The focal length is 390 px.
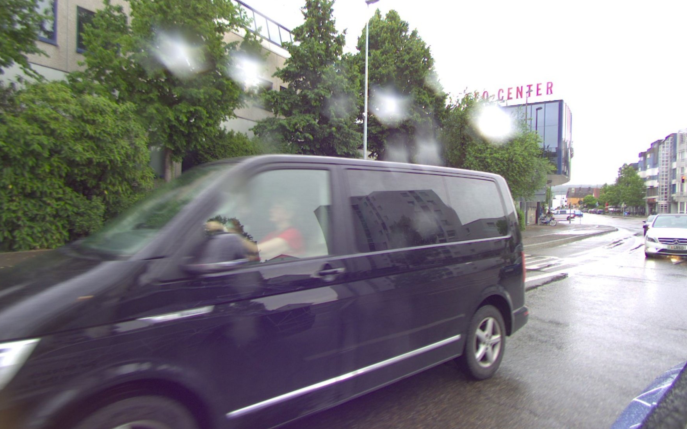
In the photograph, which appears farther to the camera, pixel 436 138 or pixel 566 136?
pixel 566 136

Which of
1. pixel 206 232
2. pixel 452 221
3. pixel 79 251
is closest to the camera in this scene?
pixel 206 232

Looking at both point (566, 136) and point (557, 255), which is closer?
point (557, 255)

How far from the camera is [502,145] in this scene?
1160 inches

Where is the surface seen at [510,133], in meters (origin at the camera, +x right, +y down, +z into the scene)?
(11.25, -5.23, 26.32)

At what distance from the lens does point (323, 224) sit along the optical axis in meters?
2.72

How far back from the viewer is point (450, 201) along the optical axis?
3343 millimetres

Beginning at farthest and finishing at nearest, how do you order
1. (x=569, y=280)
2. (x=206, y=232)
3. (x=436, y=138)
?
1. (x=436, y=138)
2. (x=569, y=280)
3. (x=206, y=232)

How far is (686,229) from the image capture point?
13.4 meters

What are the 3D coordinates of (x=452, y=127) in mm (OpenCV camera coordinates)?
(8133, -6266, 29098)

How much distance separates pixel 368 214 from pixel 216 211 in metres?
1.01

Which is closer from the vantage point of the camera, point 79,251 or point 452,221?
point 79,251

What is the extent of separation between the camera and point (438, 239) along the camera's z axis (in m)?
3.14

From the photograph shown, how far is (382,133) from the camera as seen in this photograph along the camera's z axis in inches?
1027

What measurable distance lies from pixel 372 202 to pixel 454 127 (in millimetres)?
30898

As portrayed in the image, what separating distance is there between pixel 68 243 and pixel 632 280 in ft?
34.4

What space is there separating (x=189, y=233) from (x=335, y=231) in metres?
0.95

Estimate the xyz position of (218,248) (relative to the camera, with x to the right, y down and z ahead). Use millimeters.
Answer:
(-1196, 314, 3676)

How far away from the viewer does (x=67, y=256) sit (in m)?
2.26

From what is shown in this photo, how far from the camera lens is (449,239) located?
338 centimetres

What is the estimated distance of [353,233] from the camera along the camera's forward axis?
2662mm

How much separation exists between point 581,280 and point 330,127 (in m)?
14.3

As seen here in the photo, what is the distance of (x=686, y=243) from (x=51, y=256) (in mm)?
16922
